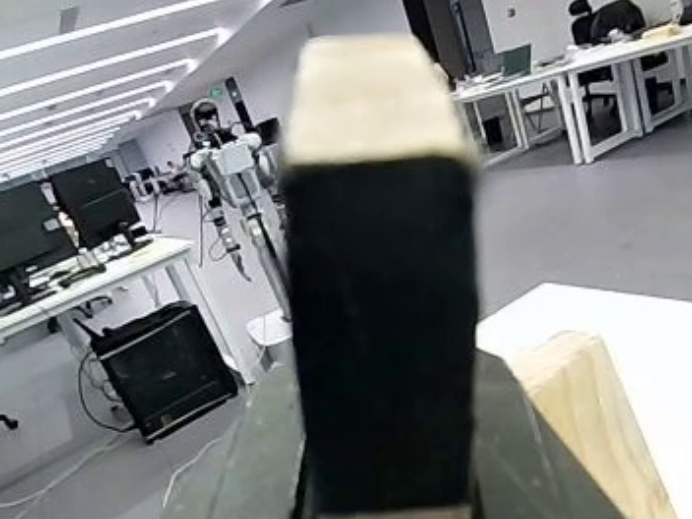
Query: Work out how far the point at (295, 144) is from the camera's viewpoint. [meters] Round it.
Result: 0.07 m or so.
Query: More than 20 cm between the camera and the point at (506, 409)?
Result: nope
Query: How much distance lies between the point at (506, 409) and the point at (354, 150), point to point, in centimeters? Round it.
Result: It's about 4 cm.
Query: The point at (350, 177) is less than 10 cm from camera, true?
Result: yep
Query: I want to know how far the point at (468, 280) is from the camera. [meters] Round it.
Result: It's roughly 0.06 m from the lens.
